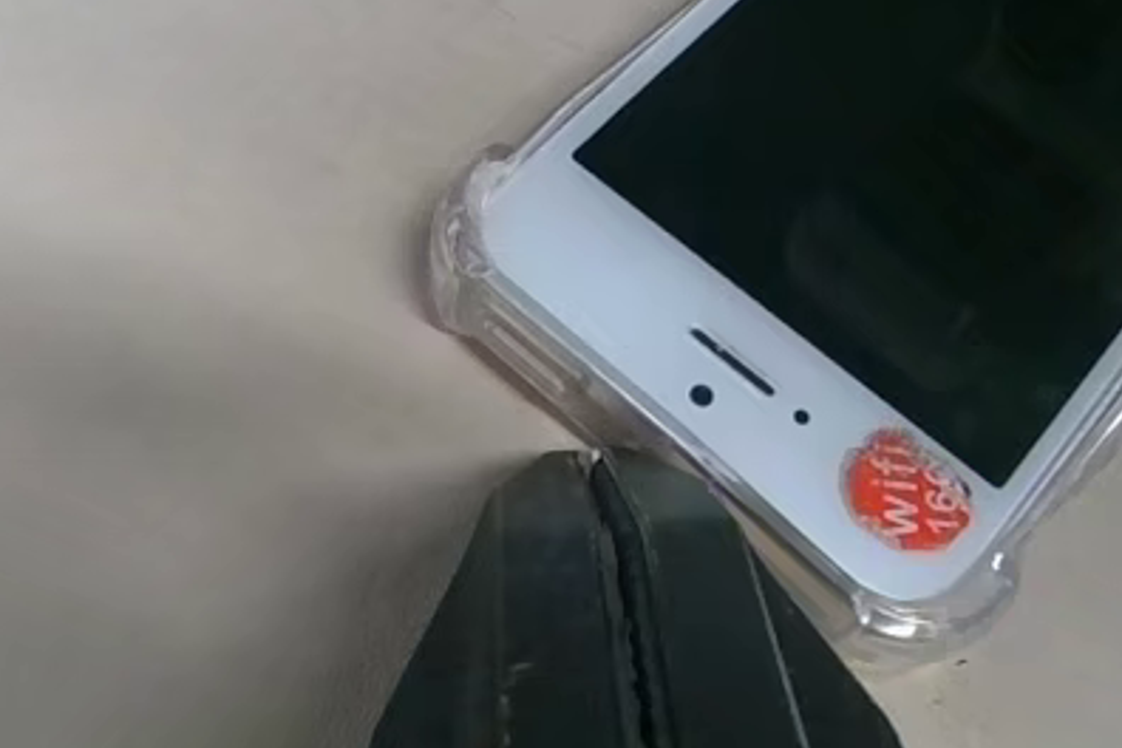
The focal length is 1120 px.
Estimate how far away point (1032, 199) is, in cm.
11.1
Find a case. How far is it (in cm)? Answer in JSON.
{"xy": [879, 633], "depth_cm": 9.3}
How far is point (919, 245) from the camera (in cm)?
10.8
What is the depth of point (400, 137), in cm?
11.4
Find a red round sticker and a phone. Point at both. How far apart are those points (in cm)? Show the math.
Red round sticker: pixel (905, 494), depth ~ 9.7 cm
Phone: pixel (879, 230), depth ~ 10.8 cm
Offset across the image ~ 2.5 cm
Depth offset = 10.8 - 9.7 = 1.1 cm
Total distance = sqrt(offset across the image**2 + depth offset**2) = sqrt(2.5**2 + 1.1**2) = 2.7 cm
